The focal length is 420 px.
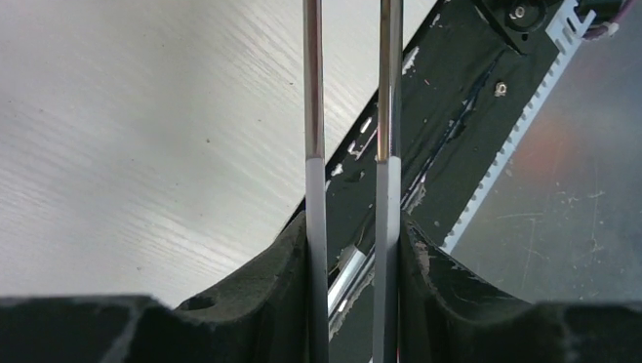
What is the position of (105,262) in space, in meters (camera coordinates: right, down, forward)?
(-0.110, 0.042, 0.228)

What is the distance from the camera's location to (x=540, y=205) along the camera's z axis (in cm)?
35.8

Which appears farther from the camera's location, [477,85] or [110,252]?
[477,85]

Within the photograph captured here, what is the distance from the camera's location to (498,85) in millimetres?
298

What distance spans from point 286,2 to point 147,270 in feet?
0.536

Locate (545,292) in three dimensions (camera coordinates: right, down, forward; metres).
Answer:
(0.219, 0.108, 0.394)

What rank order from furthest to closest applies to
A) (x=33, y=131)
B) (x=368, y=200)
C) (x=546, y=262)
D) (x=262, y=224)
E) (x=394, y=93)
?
(x=546, y=262) > (x=368, y=200) > (x=262, y=224) > (x=33, y=131) > (x=394, y=93)

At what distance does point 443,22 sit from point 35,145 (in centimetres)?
23.9

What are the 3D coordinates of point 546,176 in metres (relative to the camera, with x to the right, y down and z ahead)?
(0.198, -0.005, 0.352)

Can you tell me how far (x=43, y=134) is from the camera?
0.663ft

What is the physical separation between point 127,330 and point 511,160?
0.341 m

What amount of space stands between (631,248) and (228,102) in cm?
46.6

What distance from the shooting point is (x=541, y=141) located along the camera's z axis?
0.338m

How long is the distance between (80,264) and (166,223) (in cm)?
4.4

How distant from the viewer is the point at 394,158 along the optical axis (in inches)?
4.52

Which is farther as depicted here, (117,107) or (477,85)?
(477,85)

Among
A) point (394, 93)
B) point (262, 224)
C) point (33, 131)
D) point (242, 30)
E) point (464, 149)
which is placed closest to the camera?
point (394, 93)

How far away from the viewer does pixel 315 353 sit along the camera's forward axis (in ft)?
0.378

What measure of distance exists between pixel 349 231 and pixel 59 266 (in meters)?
0.161

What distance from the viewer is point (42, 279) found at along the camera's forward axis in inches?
8.60

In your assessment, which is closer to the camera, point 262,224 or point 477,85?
point 262,224

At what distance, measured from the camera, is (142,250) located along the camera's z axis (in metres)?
0.234

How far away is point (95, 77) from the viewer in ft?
0.669
